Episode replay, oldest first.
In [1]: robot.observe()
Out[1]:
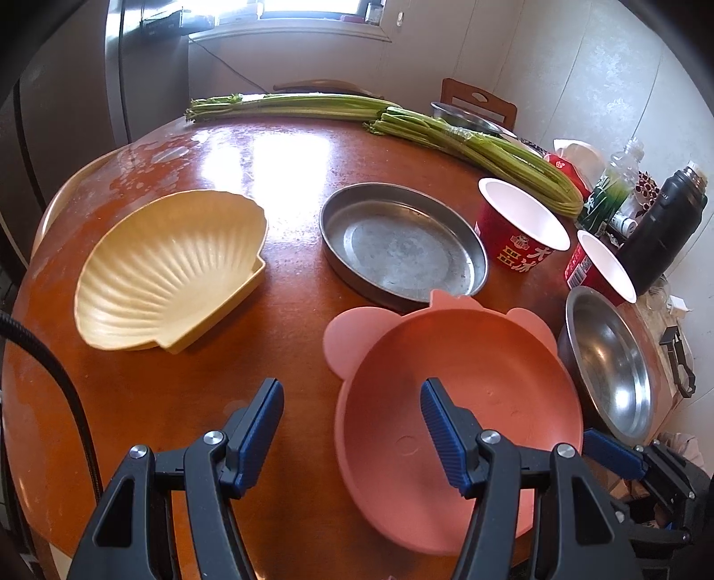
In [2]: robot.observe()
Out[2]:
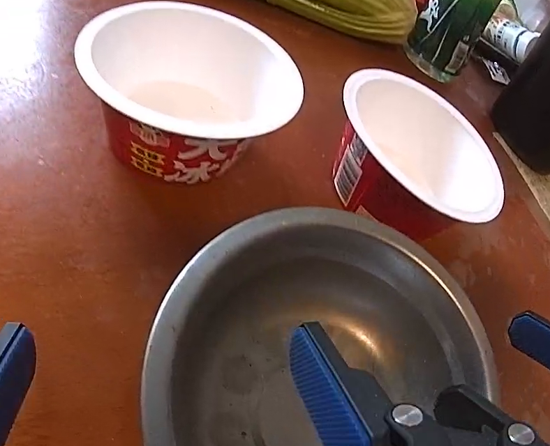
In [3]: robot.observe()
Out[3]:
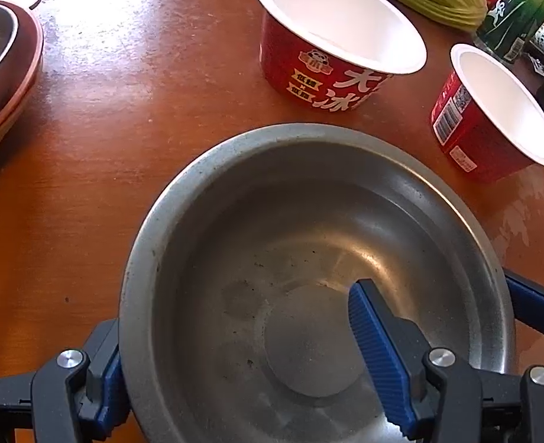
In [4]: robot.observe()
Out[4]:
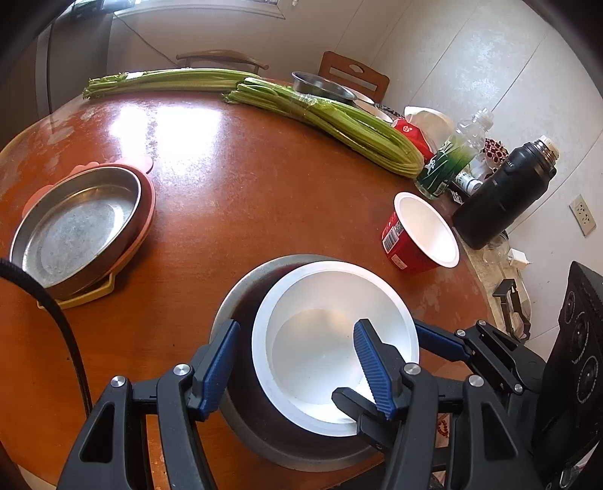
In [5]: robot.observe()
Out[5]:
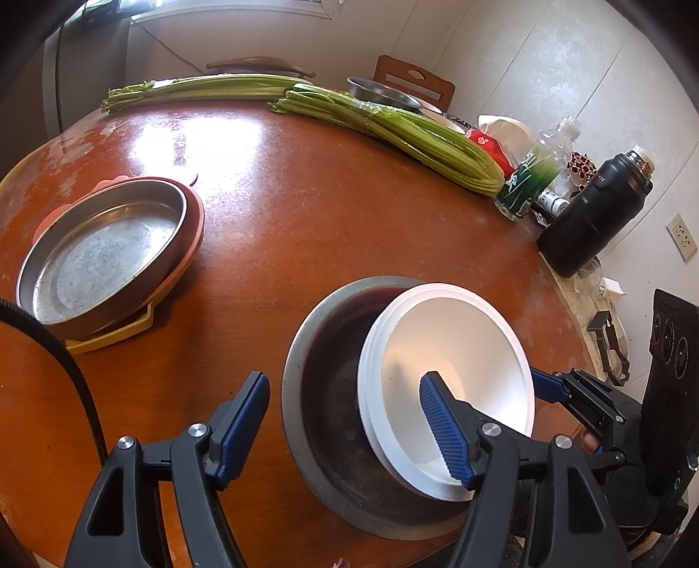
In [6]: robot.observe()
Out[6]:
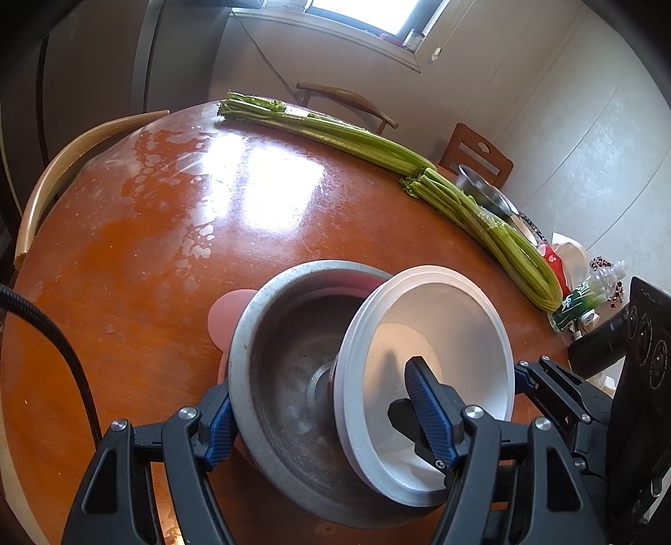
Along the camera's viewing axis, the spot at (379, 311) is 0.098 m out.
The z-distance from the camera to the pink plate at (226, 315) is 0.144 m.
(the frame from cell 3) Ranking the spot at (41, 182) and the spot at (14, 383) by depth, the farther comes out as the spot at (41, 182).
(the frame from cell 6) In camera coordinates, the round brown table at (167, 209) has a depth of 0.203 m.
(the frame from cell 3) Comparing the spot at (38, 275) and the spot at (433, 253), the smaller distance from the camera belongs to the spot at (38, 275).
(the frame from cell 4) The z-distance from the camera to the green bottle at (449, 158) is 0.333 m.
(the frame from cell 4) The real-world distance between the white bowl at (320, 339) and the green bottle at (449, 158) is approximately 0.404 m.
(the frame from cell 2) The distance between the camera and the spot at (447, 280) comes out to 0.180 m.
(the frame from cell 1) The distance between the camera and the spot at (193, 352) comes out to 0.139 m.
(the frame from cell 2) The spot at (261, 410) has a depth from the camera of 0.156 m.
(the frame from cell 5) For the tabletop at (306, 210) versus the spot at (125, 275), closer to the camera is the spot at (125, 275).
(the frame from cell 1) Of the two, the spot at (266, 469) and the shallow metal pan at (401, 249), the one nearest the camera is the spot at (266, 469).
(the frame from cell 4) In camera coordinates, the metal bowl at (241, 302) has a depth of 0.131 m.
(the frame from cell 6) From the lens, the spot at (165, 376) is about 0.135 m away.
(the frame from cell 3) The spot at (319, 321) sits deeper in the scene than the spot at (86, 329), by 0.028 m.
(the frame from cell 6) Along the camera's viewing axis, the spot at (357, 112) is 1.013 m out.
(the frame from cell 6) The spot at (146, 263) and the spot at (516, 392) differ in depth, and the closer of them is the spot at (516, 392).
